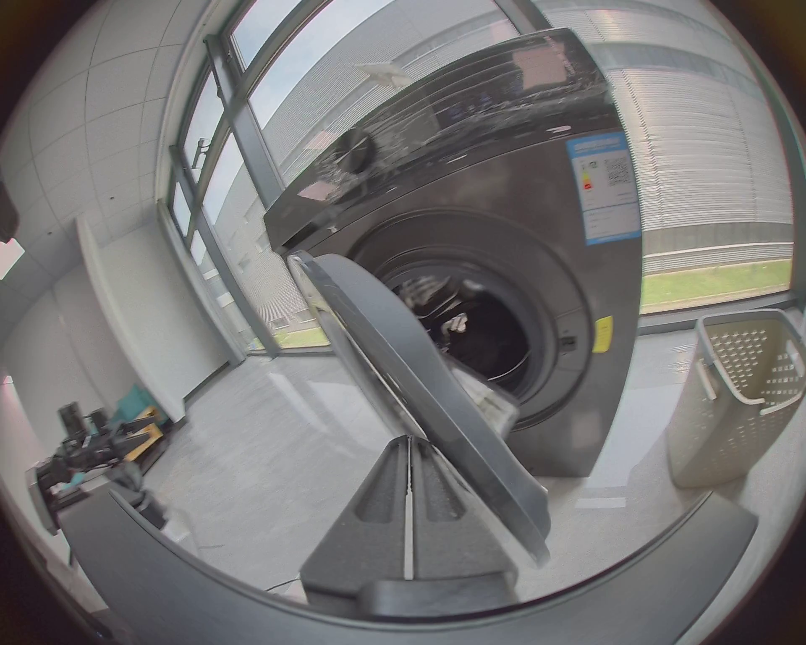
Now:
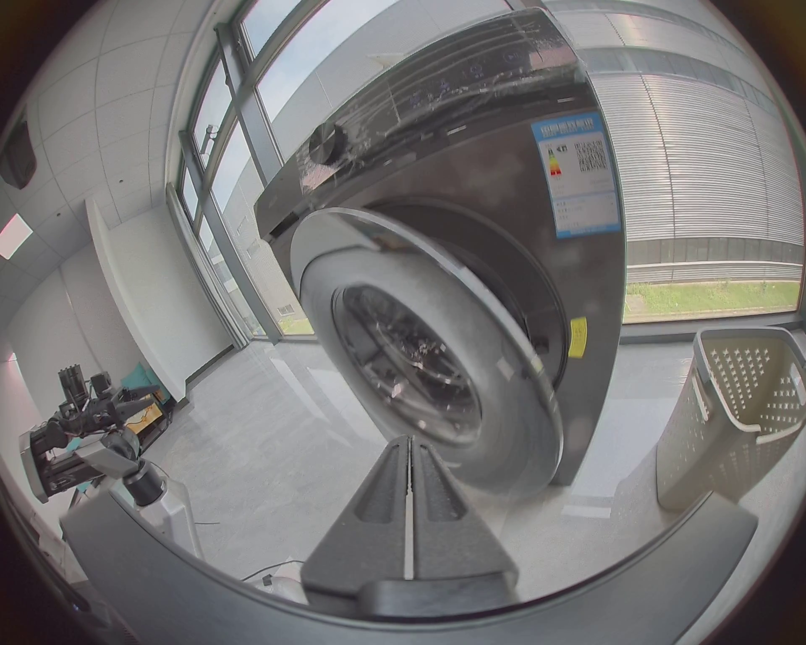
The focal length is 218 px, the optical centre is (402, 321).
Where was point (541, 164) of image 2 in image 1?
[574, 178]
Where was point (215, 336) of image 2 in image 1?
[211, 352]
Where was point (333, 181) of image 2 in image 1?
[362, 190]
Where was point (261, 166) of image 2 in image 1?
[256, 178]
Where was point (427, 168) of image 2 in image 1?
[465, 178]
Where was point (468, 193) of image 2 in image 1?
[505, 204]
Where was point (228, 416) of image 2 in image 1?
[230, 435]
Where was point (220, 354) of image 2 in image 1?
[216, 371]
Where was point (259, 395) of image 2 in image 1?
[261, 412]
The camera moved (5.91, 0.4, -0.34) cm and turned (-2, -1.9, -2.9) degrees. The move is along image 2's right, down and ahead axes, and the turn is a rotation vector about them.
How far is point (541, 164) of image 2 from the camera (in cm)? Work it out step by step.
Same point in image 1: (574, 178)
Lens distortion: too large to triangulate
Depth by eye ≈ 15.7 cm
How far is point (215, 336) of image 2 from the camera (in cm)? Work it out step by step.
Same point in image 1: (211, 352)
Lens distortion: too large to triangulate
Depth by eye ≈ 284.8 cm
